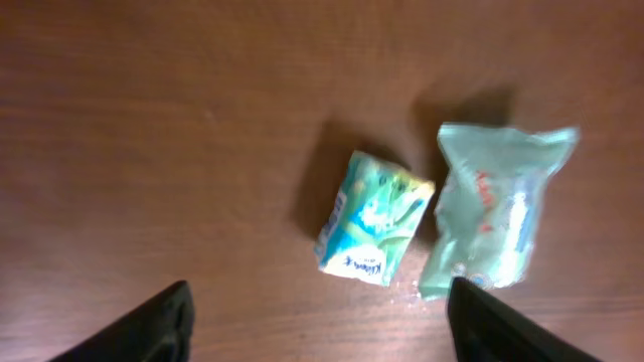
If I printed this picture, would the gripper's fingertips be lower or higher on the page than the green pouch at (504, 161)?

lower

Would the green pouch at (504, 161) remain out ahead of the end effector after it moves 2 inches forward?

yes

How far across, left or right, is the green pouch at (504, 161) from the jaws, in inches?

right by 4.1

